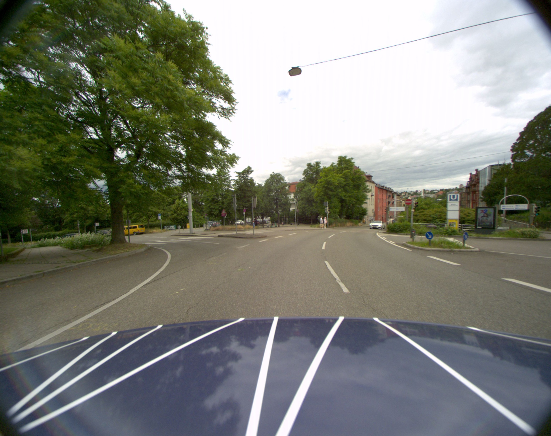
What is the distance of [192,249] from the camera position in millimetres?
10947

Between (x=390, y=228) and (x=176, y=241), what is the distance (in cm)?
2111

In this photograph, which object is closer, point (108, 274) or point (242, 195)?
point (108, 274)

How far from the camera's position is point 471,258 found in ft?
25.8

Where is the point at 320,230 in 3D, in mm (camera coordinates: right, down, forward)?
(5225, 1266, 23140)

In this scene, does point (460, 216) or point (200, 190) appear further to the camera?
point (460, 216)

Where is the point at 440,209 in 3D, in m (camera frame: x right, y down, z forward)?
(19.90, -1.29, 23.50)

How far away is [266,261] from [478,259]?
8486mm

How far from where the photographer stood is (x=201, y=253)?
30.9ft

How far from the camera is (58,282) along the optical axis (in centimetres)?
528

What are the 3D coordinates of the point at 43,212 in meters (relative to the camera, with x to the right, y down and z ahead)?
(-65.93, -2.06, 54.62)

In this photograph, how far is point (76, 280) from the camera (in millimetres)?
5488

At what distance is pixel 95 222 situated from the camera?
4463cm

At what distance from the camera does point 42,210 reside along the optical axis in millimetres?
56458

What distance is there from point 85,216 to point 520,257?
58415mm

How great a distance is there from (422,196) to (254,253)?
26545mm

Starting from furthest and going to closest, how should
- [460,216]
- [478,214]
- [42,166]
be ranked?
[460,216] > [478,214] > [42,166]

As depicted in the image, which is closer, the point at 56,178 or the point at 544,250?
the point at 56,178

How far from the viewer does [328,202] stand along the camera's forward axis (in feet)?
104

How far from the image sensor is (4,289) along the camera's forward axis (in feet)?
15.0

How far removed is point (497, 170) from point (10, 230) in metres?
117

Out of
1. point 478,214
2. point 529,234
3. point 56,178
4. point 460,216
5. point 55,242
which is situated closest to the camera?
point 56,178

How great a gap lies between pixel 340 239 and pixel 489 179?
7331 centimetres
